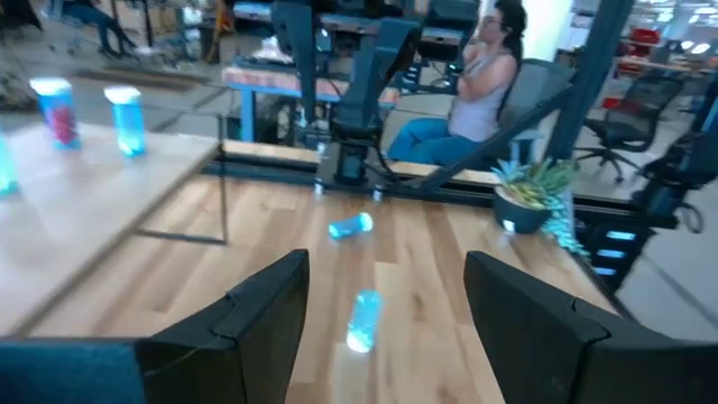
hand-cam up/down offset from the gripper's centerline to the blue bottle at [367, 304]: 5.9 inches down
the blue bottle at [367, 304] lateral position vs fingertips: 0.2 inches to the left
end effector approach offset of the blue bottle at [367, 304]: 7.6 inches
